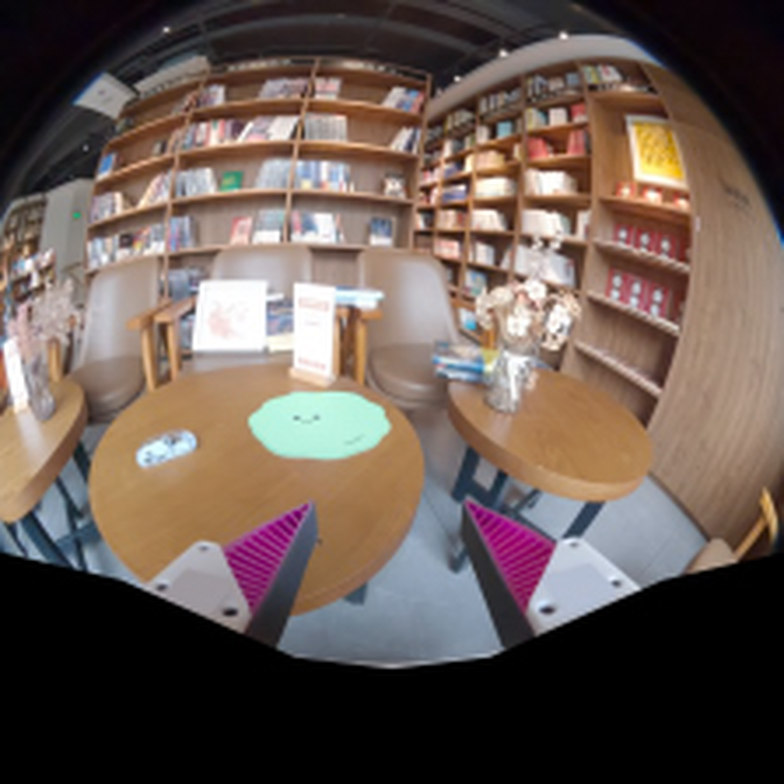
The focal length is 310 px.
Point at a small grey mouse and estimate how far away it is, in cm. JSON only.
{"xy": [166, 449], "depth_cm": 37.3}
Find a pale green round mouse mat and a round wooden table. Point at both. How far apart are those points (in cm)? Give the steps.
Pale green round mouse mat: at (320, 425), depth: about 52.5 cm
Round wooden table: at (211, 502), depth: about 33.0 cm
Difference in the image plane: about 13.9 cm
Depth difference = 52.5 - 33.0 = 19.5 cm
Straight-line distance = sqrt(difference in the image plane^2 + depth difference^2) = sqrt(13.9^2 + 19.5^2) = 23.9 cm
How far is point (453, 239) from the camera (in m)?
3.68
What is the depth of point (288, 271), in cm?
115.4
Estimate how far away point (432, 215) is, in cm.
407.4
